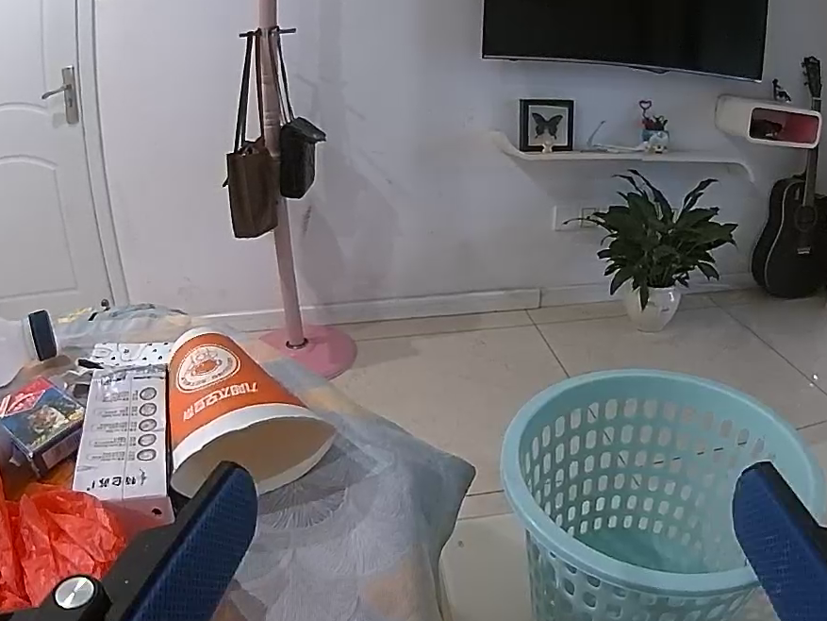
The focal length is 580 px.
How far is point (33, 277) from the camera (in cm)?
164.6
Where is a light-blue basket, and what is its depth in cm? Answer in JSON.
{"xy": [653, 529], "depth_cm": 58.2}
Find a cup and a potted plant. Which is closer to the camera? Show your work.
Cup: at (239, 407), depth ≈ 28.0 cm
Potted plant: at (658, 256), depth ≈ 179.3 cm
Comparison: 28.0 < 179.3
Closer to the camera: cup
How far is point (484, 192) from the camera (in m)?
1.93
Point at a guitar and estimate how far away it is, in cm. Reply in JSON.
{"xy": [795, 246], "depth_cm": 220.4}
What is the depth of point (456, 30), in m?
1.67
